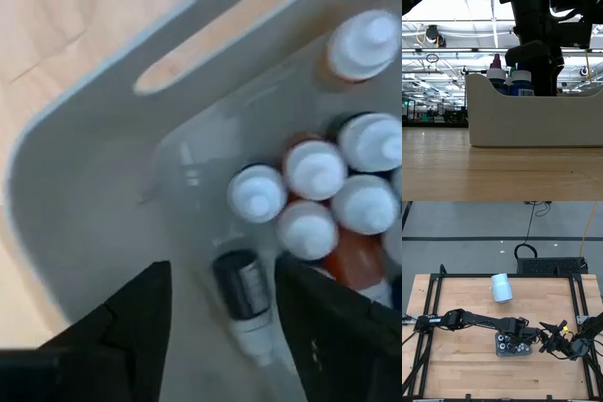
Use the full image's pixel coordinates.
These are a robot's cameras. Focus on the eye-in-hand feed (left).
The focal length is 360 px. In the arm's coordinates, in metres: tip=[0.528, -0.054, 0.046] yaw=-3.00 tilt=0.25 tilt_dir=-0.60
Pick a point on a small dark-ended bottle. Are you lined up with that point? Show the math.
Small dark-ended bottle: at (240, 284)
Going straight down, the gripper lands at: (229, 237)
Gap right in the image ~ 0.005 m
Gap up in the image ~ -0.015 m
Image right, in the arm's axes = (cos(yaw), sin(yaw)) = (cos(-3.00), sin(-3.00)) = (-0.990, -0.141)
Image up, in the arm's axes = (-sin(yaw), cos(yaw)) = (0.141, -0.990)
Move = gap right * image right + gap up * image up = 0.005 * (-0.990, -0.141) + (-0.015) * (0.141, -0.990) = (-0.007, 0.014) m
Target = tip + move = (0.528, -0.054) + (-0.007, 0.014) = (0.521, -0.040) m
Distance to move = sqrt((-0.007)**2 + 0.014**2) = 0.016 m
Lined up (within 0.02 m)? 0.016 < 0.02, so yes
